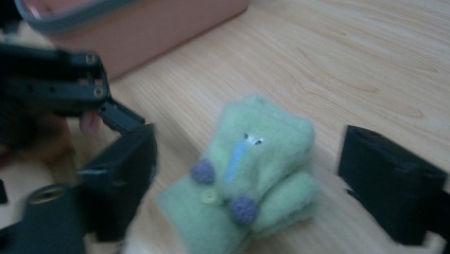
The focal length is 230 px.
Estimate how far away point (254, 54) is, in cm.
27.3
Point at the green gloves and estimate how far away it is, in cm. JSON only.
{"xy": [249, 175], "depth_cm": 13.9}
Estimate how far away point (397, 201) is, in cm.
6.5
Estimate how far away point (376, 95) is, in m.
0.217
